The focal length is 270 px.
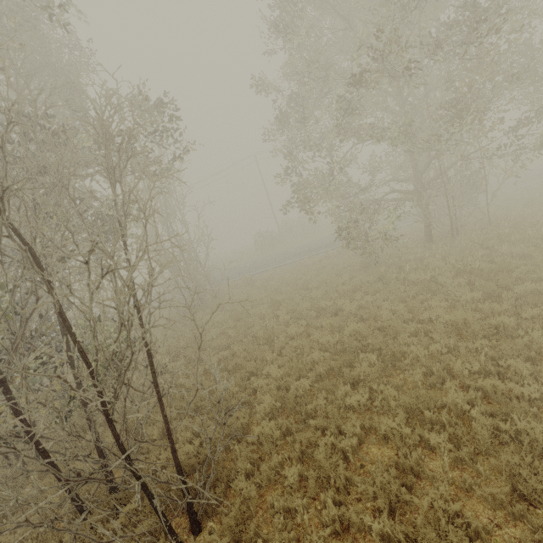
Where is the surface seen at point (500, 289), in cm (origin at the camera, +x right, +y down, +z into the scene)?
(692, 55, 821)

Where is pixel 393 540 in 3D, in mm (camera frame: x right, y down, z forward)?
(1689, 3736, 3766)

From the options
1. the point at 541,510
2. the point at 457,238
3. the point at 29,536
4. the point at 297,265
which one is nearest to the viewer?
the point at 541,510

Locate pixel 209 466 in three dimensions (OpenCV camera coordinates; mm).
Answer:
(-1397, 4362, 6082)

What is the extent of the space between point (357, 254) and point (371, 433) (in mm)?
12893

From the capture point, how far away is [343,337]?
9164 millimetres

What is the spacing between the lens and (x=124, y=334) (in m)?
8.25

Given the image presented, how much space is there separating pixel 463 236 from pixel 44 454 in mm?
17101

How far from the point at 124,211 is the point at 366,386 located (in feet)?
22.5

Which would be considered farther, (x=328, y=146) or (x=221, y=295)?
(x=221, y=295)

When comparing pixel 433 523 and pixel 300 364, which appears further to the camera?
pixel 300 364

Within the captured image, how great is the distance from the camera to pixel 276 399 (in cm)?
693

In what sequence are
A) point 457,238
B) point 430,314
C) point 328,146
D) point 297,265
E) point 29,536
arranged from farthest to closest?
point 297,265 > point 457,238 > point 328,146 > point 430,314 > point 29,536

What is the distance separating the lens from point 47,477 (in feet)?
22.0

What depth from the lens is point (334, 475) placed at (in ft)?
15.4

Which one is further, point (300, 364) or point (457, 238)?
point (457, 238)

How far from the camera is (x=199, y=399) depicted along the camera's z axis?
8023 mm

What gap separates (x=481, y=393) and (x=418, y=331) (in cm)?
300

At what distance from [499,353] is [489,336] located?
699 mm

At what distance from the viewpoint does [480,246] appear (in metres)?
11.8

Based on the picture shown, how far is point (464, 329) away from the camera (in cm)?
706

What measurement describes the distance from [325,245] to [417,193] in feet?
33.6

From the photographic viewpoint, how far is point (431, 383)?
608cm
